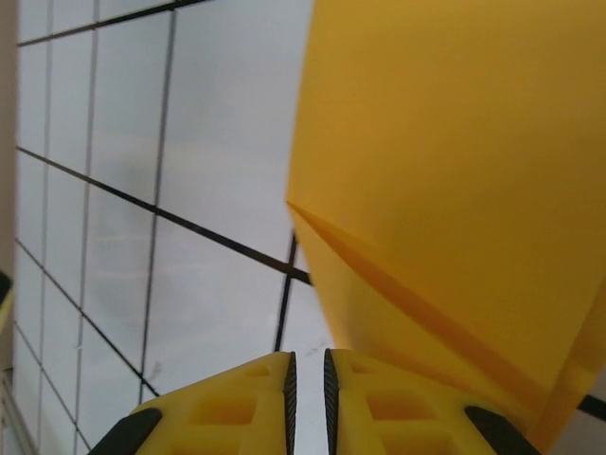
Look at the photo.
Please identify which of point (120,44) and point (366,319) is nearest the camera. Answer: point (366,319)
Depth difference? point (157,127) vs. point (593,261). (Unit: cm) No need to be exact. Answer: 12 centimetres
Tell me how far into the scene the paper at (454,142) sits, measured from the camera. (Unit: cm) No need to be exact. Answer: 9 centimetres
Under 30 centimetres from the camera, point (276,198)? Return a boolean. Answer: true
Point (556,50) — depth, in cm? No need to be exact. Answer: 8 centimetres
